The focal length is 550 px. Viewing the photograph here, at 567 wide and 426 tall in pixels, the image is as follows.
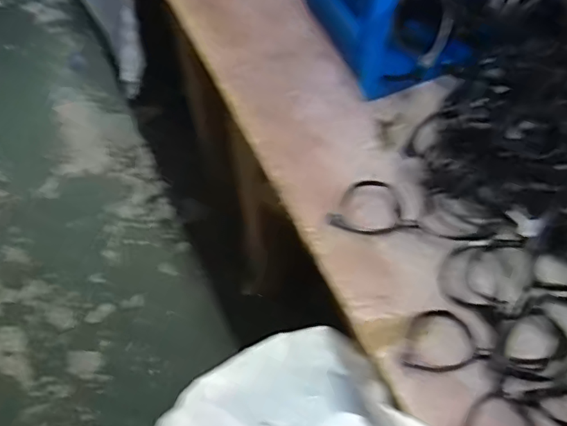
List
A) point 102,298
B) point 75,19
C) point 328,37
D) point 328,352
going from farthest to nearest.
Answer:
point 75,19
point 102,298
point 328,37
point 328,352

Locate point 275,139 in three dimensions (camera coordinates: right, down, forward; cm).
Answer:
(-0.8, -7.1, 53.3)

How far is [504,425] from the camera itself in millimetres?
419

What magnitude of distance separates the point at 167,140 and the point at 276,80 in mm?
880

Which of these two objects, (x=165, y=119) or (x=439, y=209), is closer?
(x=439, y=209)

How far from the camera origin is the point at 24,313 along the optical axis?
1190mm

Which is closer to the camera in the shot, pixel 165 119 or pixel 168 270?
pixel 168 270

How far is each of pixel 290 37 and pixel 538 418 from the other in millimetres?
428

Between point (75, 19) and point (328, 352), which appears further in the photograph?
point (75, 19)

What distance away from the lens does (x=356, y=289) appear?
0.466 metres

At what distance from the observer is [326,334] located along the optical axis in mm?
532

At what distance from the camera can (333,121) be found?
54.6 centimetres

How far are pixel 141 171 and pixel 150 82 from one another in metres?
0.239

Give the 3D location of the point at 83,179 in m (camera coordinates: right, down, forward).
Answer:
(-0.493, -0.083, 1.362)

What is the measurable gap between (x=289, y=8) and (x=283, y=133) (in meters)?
0.171

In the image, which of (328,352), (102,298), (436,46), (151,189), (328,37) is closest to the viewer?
(436,46)

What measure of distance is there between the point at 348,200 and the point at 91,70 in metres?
1.310

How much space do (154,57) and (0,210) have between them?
0.533m

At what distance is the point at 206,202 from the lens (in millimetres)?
1322

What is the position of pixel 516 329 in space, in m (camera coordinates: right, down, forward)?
(0.189, 0.095, 0.450)

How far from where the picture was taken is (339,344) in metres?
0.527

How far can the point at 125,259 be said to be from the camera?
50.00 inches

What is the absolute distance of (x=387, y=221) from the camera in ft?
1.578
